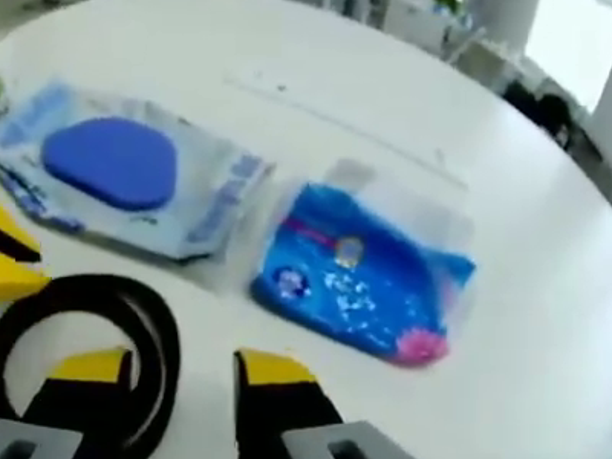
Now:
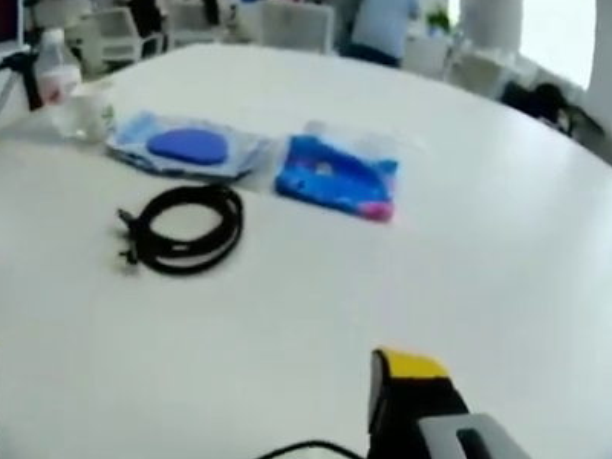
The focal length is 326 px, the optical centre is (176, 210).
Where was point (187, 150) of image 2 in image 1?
[104, 174]
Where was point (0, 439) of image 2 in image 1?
out of view
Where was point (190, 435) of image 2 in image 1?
out of view
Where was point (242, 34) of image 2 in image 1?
out of view
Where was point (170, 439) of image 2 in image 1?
out of view
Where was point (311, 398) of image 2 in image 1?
out of view
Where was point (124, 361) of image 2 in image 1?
out of view
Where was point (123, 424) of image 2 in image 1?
out of view
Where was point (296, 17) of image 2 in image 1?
out of view
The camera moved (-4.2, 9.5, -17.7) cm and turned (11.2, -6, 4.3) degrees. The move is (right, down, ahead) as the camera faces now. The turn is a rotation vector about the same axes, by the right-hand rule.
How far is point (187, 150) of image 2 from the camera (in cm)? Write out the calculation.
Match in image 1: (104, 174)
Lens distortion: small
Corrected for the turn = (104, 174) rotated by (-11.2, 6, -4.3) degrees = (139, 242)
Shift in y = 242 - 150 = 92 px
Pixels from centre = 242 - 210 = 32 px
Depth = (focal length * move down - pixels from centre * move ahead) / shift = (326 * 9.5 - 32 * (-17.7)) / 92 = (3097 - (-566.4)) / 92 = 3663.4 / 92 = 39.8 cm
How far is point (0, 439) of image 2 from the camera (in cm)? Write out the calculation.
Match in image 1: out of view, so can't triangulate
Estimated depth: about 15.2 cm
